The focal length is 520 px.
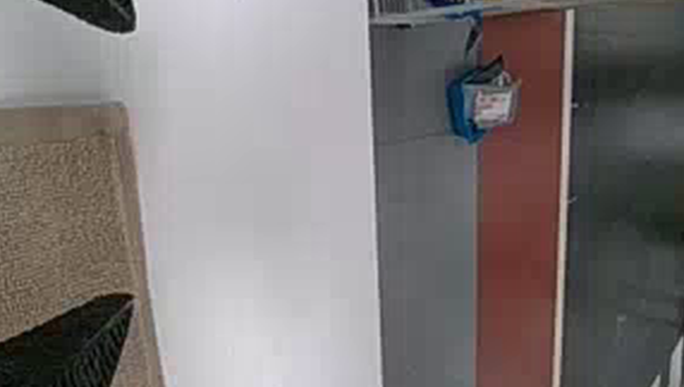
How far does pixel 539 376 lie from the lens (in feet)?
9.219

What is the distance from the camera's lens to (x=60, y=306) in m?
0.231

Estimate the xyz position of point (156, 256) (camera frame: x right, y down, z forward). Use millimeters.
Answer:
(-96, 33, 270)

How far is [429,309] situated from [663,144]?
331.1 centimetres

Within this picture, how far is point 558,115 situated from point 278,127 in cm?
257.4

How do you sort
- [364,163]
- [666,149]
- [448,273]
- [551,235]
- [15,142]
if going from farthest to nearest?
[666,149] → [551,235] → [448,273] → [364,163] → [15,142]

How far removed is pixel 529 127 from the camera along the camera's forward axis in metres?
2.370

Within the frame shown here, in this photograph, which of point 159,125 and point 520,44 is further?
point 520,44

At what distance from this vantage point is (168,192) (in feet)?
0.889

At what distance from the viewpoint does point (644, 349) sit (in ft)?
14.573

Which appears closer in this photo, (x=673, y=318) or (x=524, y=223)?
(x=524, y=223)

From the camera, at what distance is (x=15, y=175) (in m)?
0.212

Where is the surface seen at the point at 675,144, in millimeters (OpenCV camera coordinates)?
(2914, -430, 4486)

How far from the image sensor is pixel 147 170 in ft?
0.859

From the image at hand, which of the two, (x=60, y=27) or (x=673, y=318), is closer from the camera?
(x=60, y=27)

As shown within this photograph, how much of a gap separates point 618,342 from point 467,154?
8.835 ft

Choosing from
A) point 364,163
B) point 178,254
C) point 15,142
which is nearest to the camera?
point 15,142

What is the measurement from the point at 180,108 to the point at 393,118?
4.623ft

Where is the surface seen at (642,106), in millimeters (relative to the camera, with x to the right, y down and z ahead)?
(2125, -620, 3625)

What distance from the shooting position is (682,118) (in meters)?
4.582

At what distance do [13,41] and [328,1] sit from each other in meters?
0.182

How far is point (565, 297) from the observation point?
2950mm

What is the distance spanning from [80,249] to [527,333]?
269.0 centimetres
